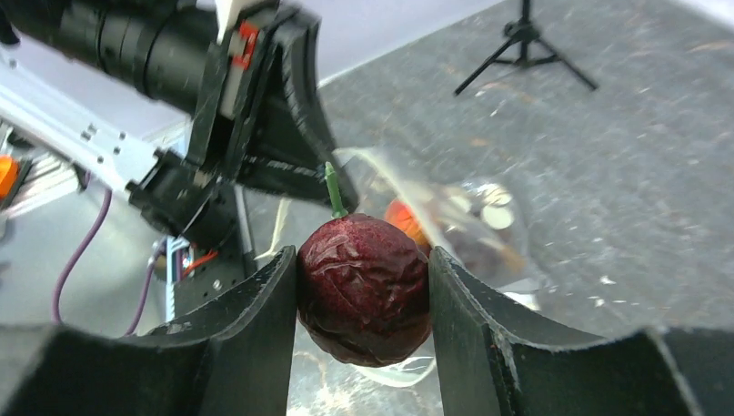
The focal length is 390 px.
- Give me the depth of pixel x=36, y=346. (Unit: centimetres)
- Its depth is about 3.3cm.
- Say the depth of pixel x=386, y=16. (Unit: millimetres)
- Its depth is about 723mm.
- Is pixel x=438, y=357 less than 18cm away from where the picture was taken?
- yep
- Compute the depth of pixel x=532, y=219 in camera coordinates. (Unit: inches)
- Somewhere near 17.4in.
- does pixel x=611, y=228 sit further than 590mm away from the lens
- nope
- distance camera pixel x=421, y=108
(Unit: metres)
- Its depth is about 0.591m.
